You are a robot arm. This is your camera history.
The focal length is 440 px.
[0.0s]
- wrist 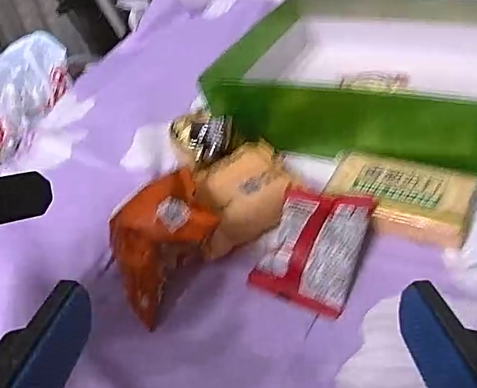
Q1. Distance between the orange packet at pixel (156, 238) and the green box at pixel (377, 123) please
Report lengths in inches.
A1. About 6.6 inches

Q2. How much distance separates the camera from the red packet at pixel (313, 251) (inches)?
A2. About 10.0 inches

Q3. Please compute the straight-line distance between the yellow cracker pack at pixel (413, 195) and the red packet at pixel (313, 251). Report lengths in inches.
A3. About 3.1 inches

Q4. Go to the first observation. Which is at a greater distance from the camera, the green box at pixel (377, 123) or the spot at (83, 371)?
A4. The green box at pixel (377, 123)

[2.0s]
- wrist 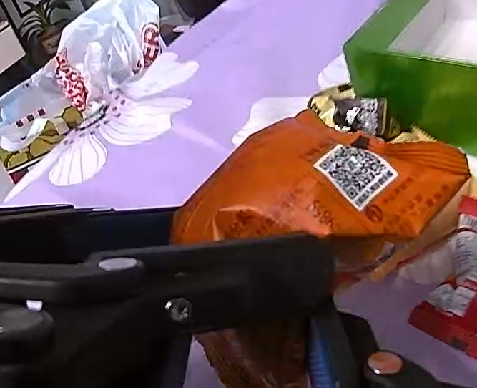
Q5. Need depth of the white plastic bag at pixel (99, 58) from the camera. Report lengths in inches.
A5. About 30.6 inches

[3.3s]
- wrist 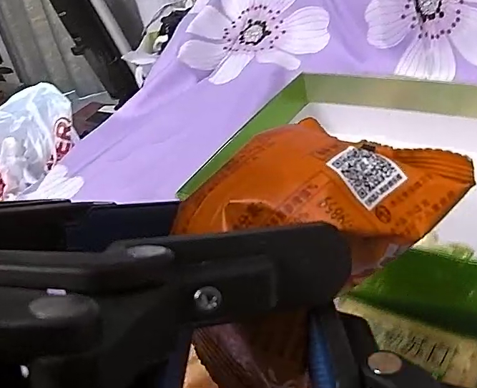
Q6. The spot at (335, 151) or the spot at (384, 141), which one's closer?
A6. The spot at (335, 151)

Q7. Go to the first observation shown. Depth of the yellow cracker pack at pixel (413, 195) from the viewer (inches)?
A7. About 10.6 inches

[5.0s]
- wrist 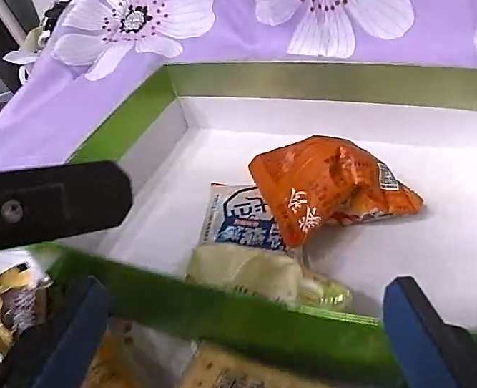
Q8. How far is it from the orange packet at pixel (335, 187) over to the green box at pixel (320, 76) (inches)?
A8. About 4.2 inches

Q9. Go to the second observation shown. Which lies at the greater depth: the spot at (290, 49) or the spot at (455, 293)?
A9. The spot at (290, 49)

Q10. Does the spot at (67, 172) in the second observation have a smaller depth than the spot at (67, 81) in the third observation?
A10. Yes

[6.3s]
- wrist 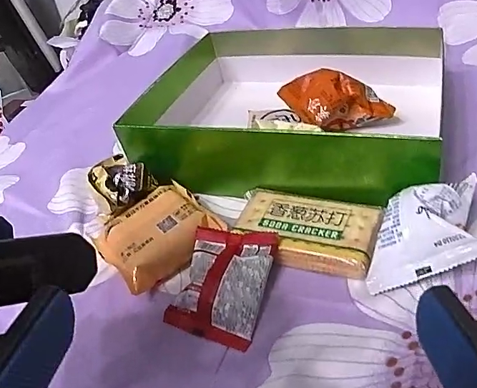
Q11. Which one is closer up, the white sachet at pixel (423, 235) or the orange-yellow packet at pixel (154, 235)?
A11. The white sachet

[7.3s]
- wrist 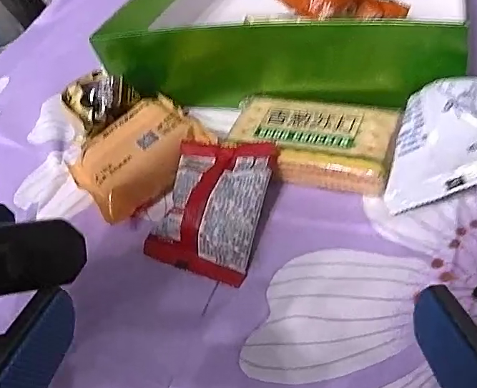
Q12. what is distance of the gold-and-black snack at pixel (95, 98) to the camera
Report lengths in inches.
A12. About 11.4 inches

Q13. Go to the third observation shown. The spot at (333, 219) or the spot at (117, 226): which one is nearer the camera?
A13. The spot at (333, 219)

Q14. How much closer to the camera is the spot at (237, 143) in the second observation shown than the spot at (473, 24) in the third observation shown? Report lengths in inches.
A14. 4.8 inches

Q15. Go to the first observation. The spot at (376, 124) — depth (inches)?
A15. About 11.6 inches

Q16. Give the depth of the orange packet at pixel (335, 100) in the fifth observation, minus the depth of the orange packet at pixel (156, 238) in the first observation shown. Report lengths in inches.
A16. 4.6 inches

